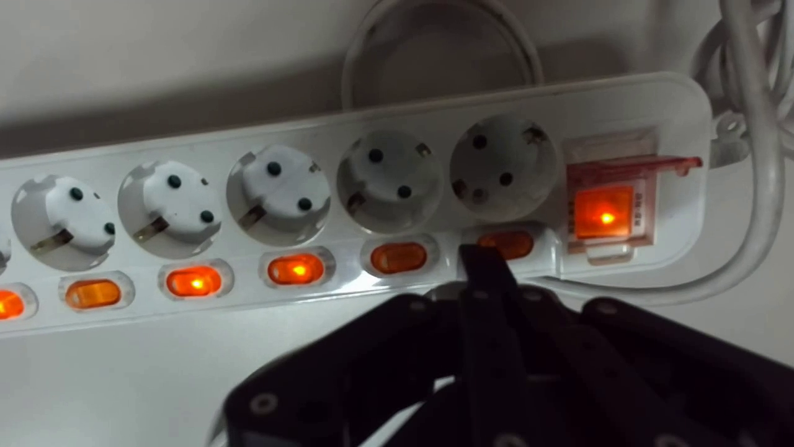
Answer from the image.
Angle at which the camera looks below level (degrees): 72
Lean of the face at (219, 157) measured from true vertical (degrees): 84
